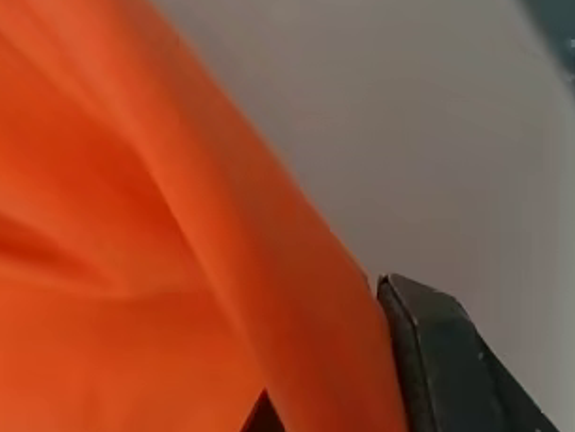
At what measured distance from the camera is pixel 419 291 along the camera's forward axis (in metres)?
0.082

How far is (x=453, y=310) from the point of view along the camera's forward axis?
3.08 inches

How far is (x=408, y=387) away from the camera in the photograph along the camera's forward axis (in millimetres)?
69

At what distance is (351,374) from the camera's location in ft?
0.216

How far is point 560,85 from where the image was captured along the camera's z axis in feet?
0.646

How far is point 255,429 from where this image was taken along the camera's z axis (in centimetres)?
6.8

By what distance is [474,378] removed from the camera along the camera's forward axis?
0.069 m

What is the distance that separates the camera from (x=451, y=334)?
0.243ft
